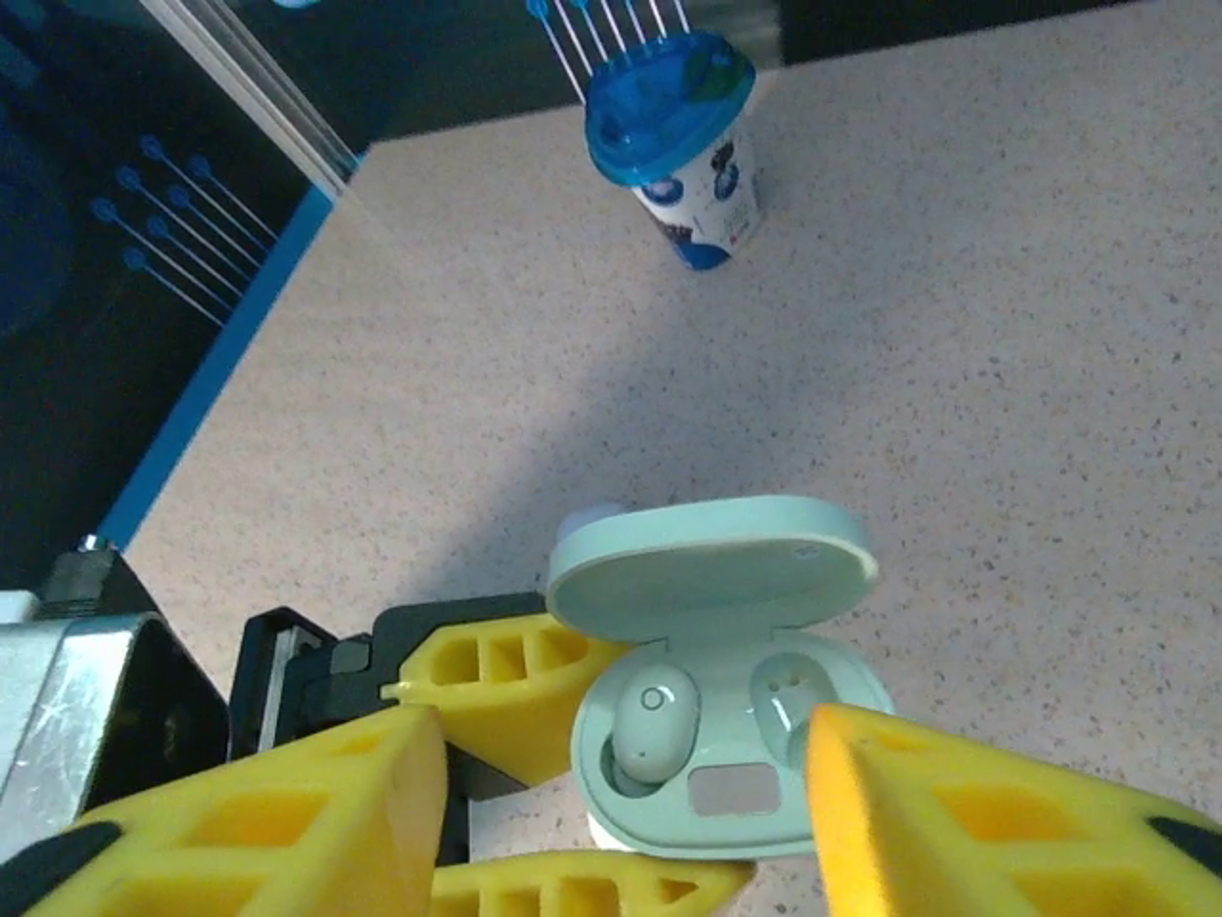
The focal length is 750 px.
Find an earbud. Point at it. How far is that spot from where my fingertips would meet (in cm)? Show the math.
Where the fingertips would meet: pixel (624, 744), depth ≈ 9.3 cm
Earbud: pixel (659, 702), depth ≈ 13.7 cm
Forward = object depth - fingertip depth = 13.7 - 9.3 = 4.4 cm
Right of the fingertips ≈ 0.7 cm
Down from the fingertips ≈ 0.9 cm
Straight-line distance = √(forward² + right² + down²) = √(4.4² + 0.7² + 0.9²) = 4.5 cm
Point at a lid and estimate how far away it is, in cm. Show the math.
Location: (749, 564)
Edges: (549, 588), (869, 552)
Size in the image = √((869 - 549)² + (588 - 552)²) = 322 px
Actual size ≈ 5.5 cm
Distance from the camera = focal length × actual size / size in the image = 750 × 5.5 / 322 = 12.8 cm
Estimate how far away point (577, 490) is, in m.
0.429
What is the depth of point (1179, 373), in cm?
31.9
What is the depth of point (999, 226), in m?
0.395
